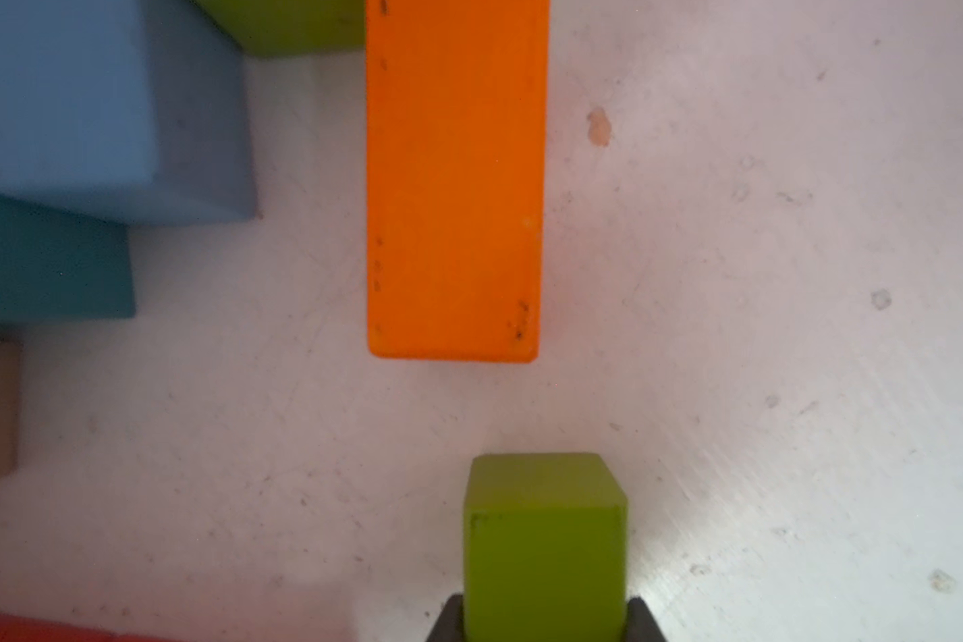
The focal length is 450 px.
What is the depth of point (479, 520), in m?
0.075
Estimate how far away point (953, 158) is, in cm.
10.3
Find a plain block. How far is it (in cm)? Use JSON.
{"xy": [542, 503], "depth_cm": 7.6}
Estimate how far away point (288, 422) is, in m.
0.104
